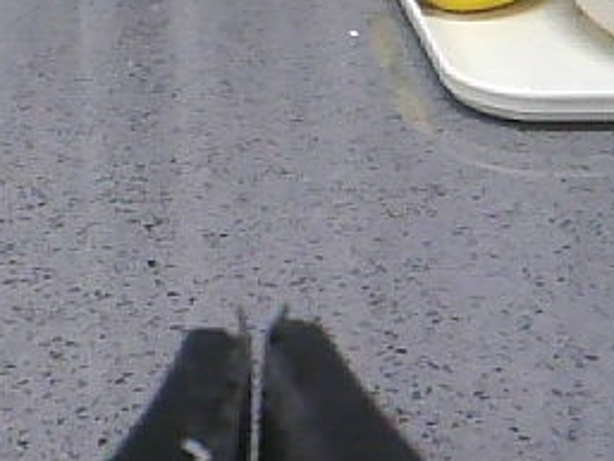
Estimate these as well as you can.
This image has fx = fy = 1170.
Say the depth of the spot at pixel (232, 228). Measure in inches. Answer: 13.5 inches
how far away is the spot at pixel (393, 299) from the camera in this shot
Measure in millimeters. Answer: 308 millimeters
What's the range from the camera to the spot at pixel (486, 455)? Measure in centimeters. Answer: 25.3 centimeters
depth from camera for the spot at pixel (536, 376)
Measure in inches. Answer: 11.0 inches
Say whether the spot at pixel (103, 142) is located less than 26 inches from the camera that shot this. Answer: yes
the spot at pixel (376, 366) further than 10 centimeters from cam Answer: yes
